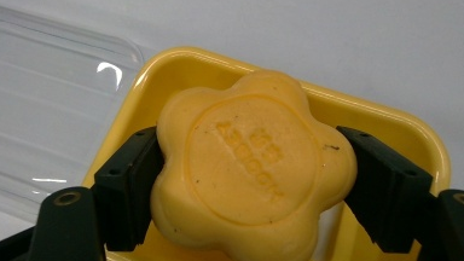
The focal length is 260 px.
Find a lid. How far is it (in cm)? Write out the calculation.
Location: (47, 110)
Endpoints: (6, 214), (58, 23)
Size in the image = √((58 − 6)² + (214 − 23)²) = 198 px
Real size ≈ 11.6 cm
Depth = focal length × real size / size in the image = 260 × 11.6 / 198 = 15.2 cm
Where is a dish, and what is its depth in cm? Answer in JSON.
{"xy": [416, 139], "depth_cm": 10.5}
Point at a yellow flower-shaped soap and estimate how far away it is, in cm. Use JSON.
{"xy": [250, 167], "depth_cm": 6.6}
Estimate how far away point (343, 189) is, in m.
0.07
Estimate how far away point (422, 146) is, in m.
0.10
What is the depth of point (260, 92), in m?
0.07
